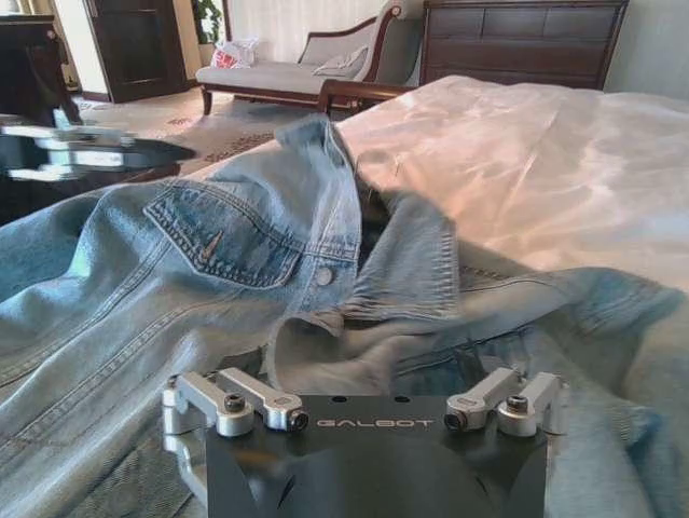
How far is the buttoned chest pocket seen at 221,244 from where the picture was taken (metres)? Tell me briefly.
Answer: Roughly 0.4 metres from the viewpoint.
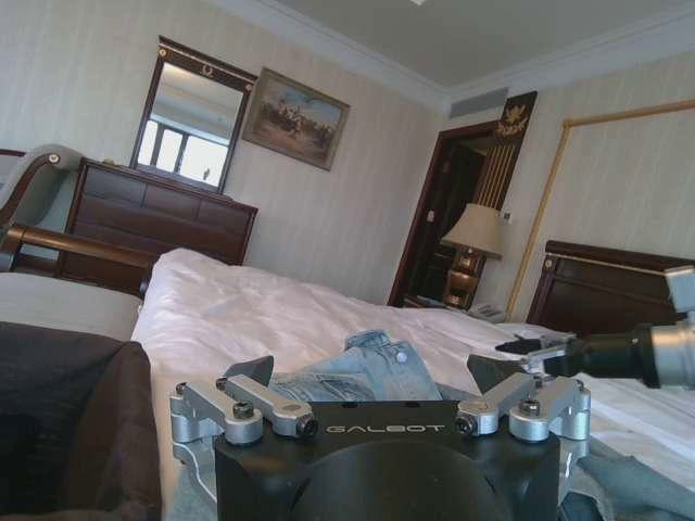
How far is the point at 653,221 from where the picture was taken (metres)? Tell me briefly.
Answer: Roughly 2.1 metres from the viewpoint.
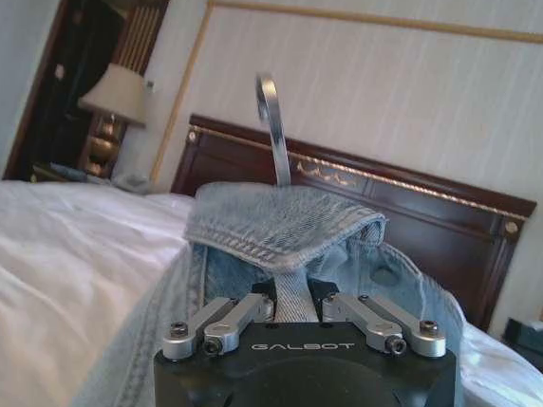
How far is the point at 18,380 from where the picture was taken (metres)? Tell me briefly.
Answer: Roughly 0.3 metres from the viewpoint.
